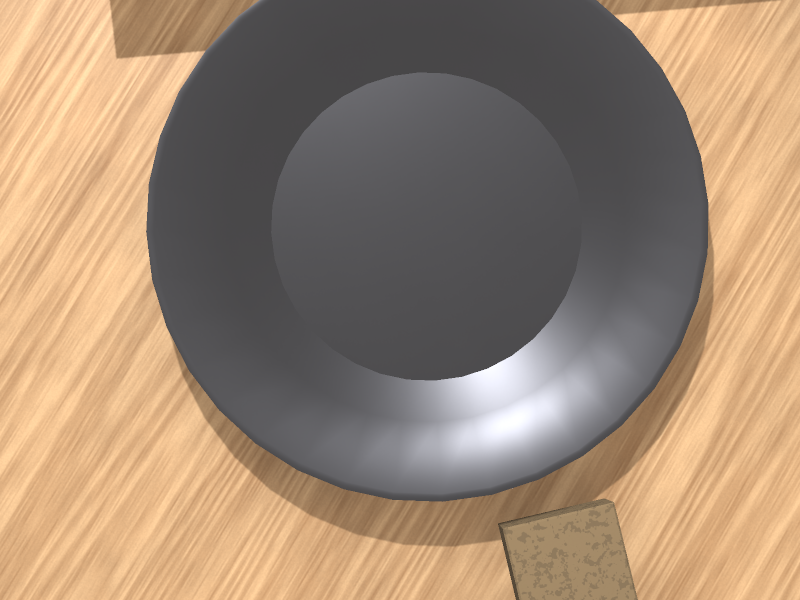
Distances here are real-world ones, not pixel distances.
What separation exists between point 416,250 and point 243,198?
7.3cm

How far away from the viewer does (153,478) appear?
1.792 ft

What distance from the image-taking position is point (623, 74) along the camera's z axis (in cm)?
54.1

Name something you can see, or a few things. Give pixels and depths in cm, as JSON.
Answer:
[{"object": "plate", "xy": [427, 236], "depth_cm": 55.1}]

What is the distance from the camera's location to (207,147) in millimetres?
541

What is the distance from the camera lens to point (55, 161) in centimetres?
55.7

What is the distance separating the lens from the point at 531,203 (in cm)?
55.2

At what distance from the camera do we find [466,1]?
21.54 inches

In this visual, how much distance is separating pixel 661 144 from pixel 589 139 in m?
0.030

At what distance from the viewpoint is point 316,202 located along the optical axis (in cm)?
55.2

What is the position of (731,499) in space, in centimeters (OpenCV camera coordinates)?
(13.4, 8.0, 54.6)

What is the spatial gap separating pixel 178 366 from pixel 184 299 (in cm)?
3.3

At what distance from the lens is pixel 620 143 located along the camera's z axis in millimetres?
546

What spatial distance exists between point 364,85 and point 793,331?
20.2 centimetres

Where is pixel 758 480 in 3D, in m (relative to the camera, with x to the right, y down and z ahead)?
(0.145, 0.073, 0.546)
